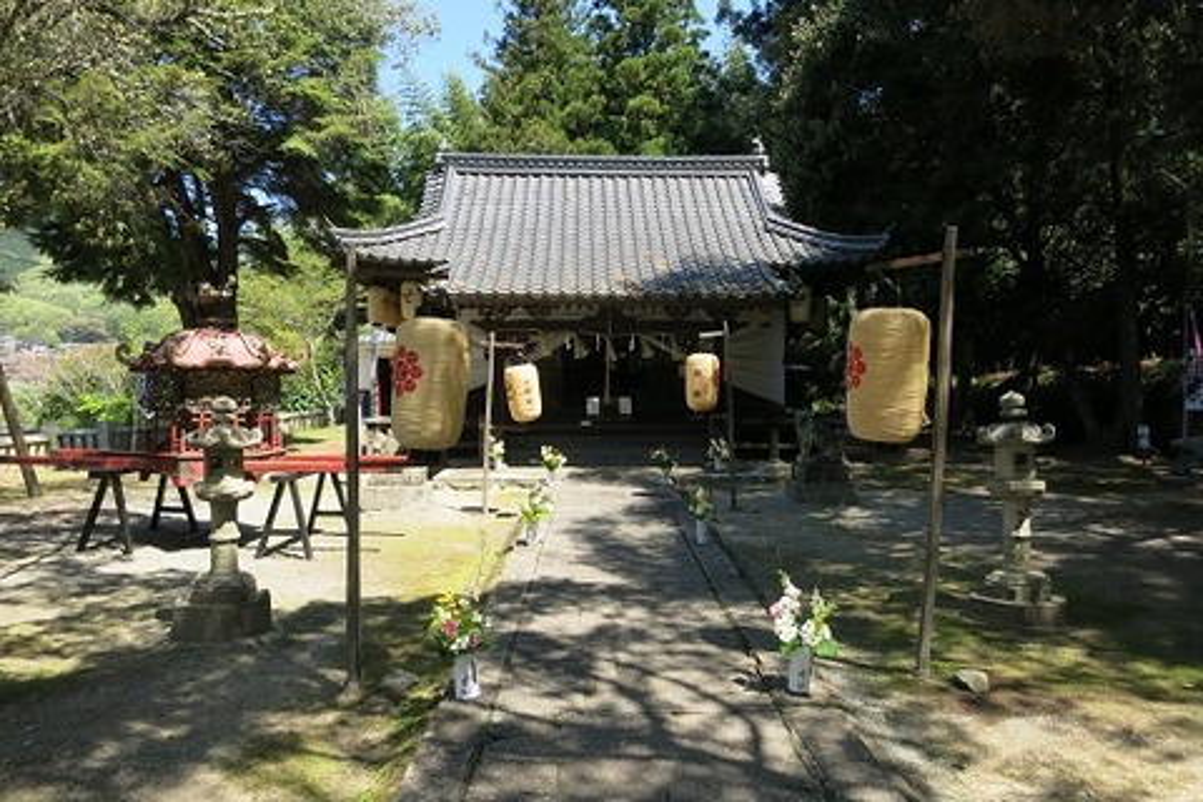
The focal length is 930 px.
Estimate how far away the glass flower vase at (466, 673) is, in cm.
469.9
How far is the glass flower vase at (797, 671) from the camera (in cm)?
481.6
